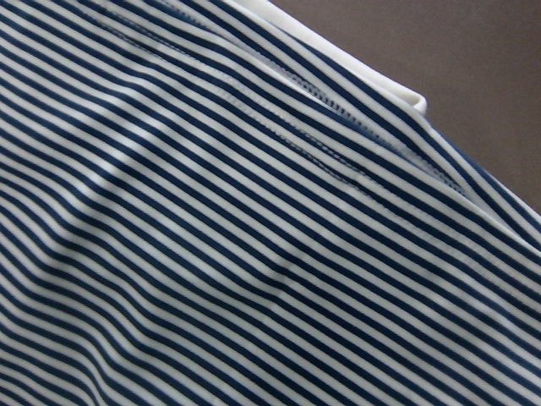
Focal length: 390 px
1. Tell me how far into the scene the spot at column 311, row 174 sits, measured from the camera. Give it in inches.
6.8 inches.
2. Tell me how far into the scene the spot at column 464, row 117 sits, measured from the camera. Give it in inches.
6.6 inches.
3. Tell me how far into the scene the spot at column 515, row 205 sits, measured from the camera. Give it in inches.
6.4 inches.
4. Tell me how far into the scene the spot at column 288, row 384 sits, measured from the camera. Give it in inches.
6.4 inches.
5. Tell me how far into the scene the spot at column 357, row 113 sits, measured from the camera. Give it in inches.
6.8 inches.
